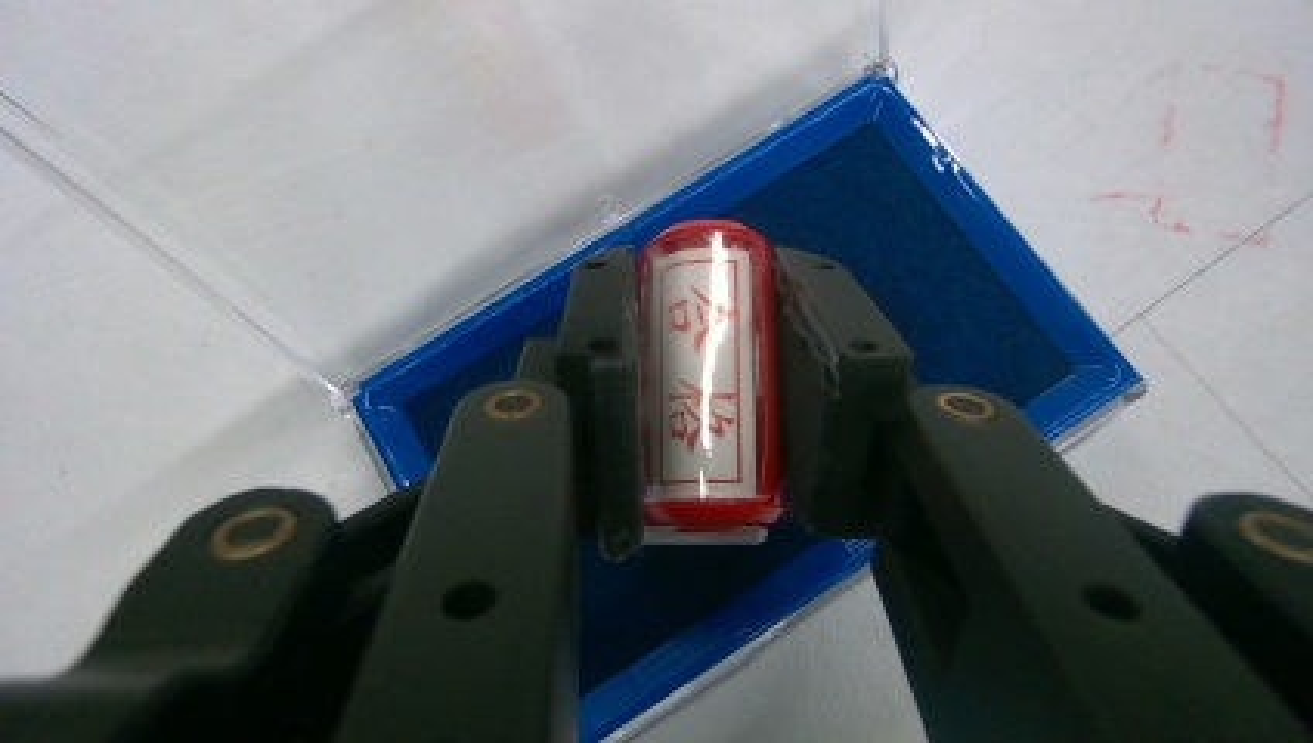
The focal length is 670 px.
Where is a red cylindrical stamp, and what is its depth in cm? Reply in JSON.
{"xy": [707, 258], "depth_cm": 10.5}
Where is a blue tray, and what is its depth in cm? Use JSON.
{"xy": [850, 187], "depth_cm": 14.2}
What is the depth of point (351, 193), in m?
0.17
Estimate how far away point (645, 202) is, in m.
0.16
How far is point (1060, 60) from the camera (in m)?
0.16
